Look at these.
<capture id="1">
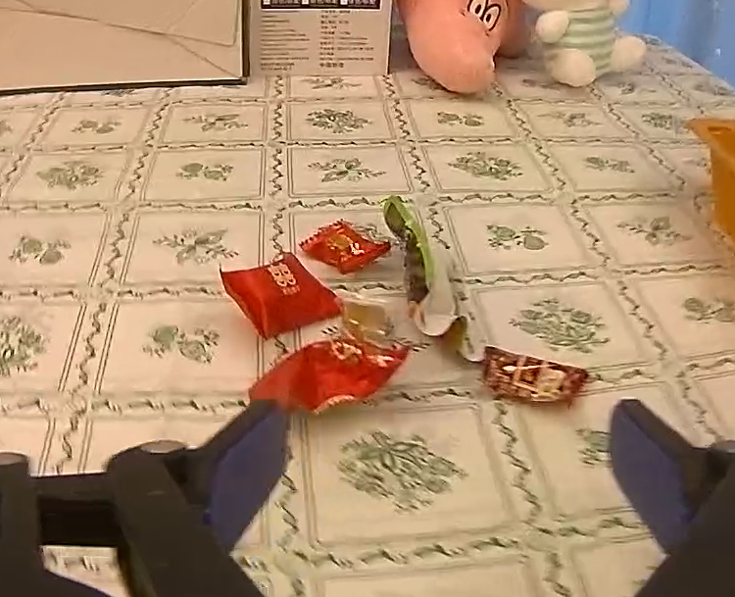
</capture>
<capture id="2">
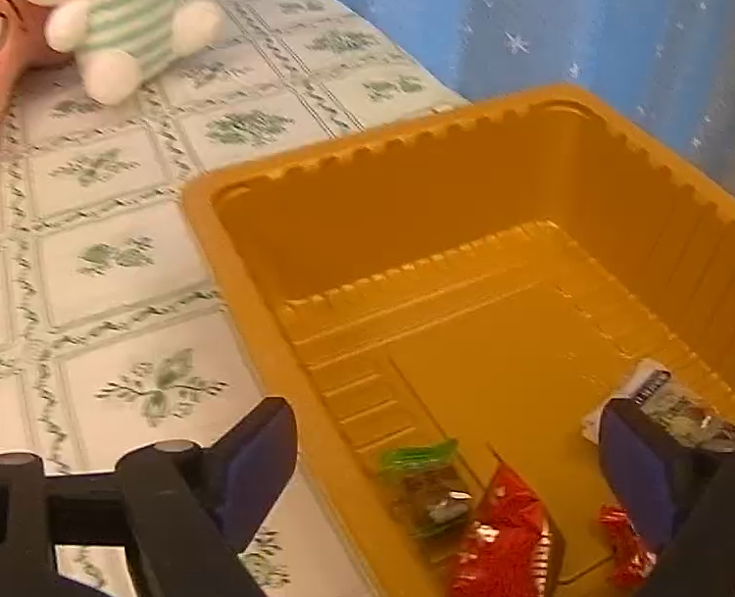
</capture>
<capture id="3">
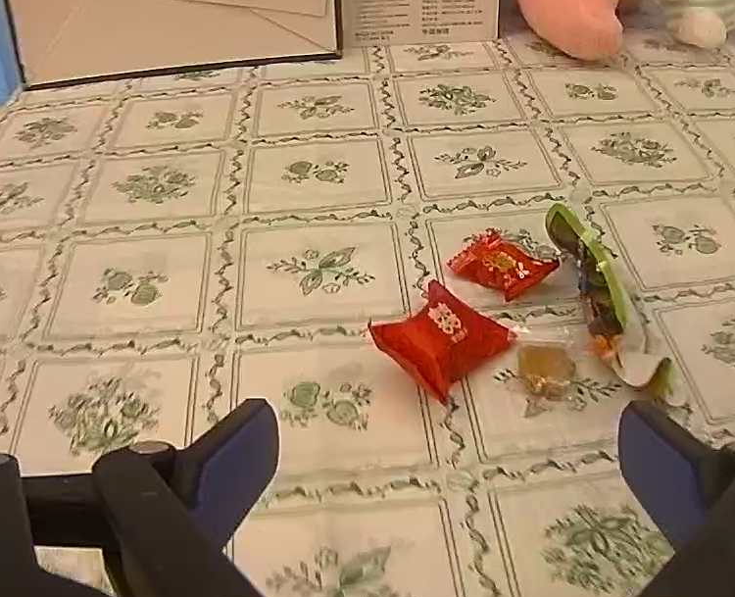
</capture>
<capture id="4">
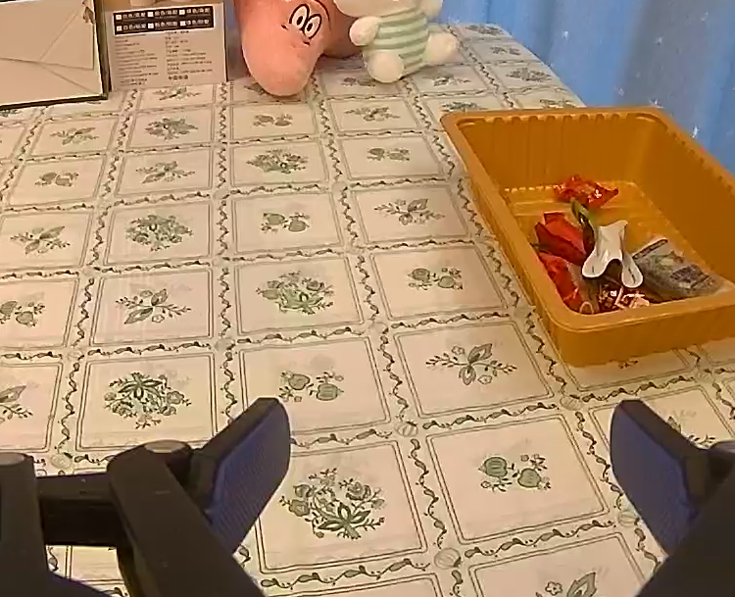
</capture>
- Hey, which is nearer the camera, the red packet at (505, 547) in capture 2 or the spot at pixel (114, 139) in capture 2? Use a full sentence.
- Weighing the red packet at (505, 547) in capture 2 against the spot at pixel (114, 139) in capture 2 for camera distance, the nearer is the red packet at (505, 547) in capture 2.
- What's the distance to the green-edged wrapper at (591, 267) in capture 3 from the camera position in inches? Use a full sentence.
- Along the camera's viewing axis, the green-edged wrapper at (591, 267) in capture 3 is 12.6 inches out.
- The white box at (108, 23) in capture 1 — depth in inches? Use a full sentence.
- From where the picture was taken, the white box at (108, 23) in capture 1 is about 22.9 inches away.
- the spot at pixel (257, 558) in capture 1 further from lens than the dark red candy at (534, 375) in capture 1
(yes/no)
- No.
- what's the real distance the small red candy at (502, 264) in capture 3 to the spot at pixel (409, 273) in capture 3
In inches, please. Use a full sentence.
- The straight-line distance between the small red candy at (502, 264) in capture 3 and the spot at pixel (409, 273) in capture 3 is 1.9 inches.
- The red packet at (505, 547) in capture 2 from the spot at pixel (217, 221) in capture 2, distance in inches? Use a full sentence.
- Taking depth into account, the red packet at (505, 547) in capture 2 and the spot at pixel (217, 221) in capture 2 are 6.3 inches apart.
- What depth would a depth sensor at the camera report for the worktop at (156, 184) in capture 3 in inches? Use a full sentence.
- The depth of the worktop at (156, 184) in capture 3 is 16.9 inches.
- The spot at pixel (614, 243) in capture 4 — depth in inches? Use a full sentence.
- The distance from the camera to the spot at pixel (614, 243) in capture 4 comes out to 19.8 inches.
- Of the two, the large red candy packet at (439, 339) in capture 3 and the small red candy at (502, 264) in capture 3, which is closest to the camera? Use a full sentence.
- Of the small red candy at (502, 264) in capture 3 and the large red candy packet at (439, 339) in capture 3, the one nearer the lens is the large red candy packet.
